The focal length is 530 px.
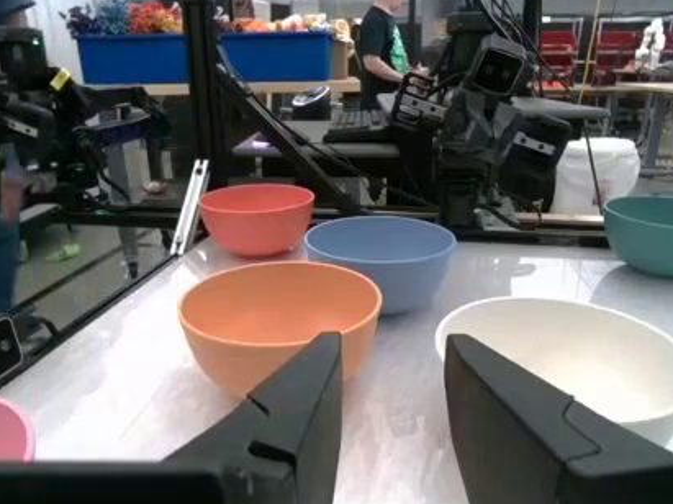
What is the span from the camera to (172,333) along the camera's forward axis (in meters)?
0.526

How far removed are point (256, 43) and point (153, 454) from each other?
2092 millimetres

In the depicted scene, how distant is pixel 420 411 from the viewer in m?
0.393

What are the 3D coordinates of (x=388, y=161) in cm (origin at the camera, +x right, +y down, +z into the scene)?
(10.3, -17.6, 104.5)

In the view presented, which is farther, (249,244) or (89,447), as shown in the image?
(249,244)

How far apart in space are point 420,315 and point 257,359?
0.250 m

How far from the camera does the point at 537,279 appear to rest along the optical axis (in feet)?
2.107

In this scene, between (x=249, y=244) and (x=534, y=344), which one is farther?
(x=249, y=244)

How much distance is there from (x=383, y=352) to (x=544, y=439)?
421mm

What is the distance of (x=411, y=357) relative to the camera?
0.468 m

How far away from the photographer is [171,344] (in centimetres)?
50.3

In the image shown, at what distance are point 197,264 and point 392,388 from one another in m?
0.381

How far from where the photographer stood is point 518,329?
1.279 ft

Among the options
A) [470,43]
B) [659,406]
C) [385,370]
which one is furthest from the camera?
[470,43]

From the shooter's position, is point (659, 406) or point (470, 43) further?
point (470, 43)

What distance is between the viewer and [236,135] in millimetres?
883

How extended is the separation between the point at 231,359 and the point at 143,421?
0.331 feet

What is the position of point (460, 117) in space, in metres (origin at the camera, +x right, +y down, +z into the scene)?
(0.129, -0.139, 0.554)

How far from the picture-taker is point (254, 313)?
1.555 ft

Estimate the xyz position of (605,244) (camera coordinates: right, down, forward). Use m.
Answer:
(0.388, -0.010, 0.763)

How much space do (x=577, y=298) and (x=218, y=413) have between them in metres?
0.410

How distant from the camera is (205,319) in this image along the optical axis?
0.431 meters

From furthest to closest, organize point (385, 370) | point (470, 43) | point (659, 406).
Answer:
point (470, 43)
point (385, 370)
point (659, 406)
